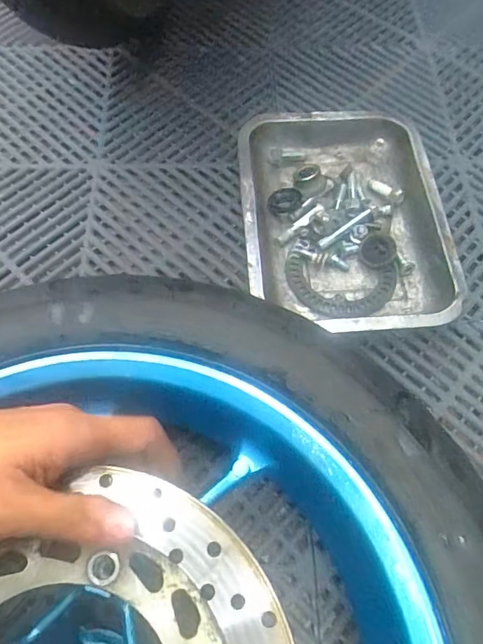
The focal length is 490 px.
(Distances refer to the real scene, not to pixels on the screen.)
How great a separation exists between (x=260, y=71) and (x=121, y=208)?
0.254m

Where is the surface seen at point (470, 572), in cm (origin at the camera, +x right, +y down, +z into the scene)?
(12.1, 13.3, 26.0)

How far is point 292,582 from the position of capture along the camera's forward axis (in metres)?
0.360

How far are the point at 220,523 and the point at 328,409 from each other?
94 mm

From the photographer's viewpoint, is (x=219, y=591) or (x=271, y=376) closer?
(x=219, y=591)

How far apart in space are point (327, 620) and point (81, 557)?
0.198 meters

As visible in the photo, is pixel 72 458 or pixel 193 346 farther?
pixel 193 346

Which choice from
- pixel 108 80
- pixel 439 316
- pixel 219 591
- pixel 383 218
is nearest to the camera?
pixel 219 591

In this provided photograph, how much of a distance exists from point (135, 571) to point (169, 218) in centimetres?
35.0

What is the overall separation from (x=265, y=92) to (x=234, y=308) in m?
0.371

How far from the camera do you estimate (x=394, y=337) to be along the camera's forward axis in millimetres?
443

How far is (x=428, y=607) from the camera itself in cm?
26.3

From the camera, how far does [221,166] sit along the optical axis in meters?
0.536

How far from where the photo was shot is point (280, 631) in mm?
234

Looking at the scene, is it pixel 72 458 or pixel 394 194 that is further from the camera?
pixel 394 194

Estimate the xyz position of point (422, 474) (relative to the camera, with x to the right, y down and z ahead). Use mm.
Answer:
(102, 86, 277)

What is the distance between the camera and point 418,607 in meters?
0.265

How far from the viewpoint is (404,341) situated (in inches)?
17.42

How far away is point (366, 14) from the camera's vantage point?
0.648 m

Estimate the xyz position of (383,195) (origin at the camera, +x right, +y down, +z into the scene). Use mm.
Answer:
(143, -127, 496)

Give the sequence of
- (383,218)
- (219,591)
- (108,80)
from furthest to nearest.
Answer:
1. (108,80)
2. (383,218)
3. (219,591)

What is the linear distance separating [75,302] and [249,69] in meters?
0.419

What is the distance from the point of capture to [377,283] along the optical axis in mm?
464
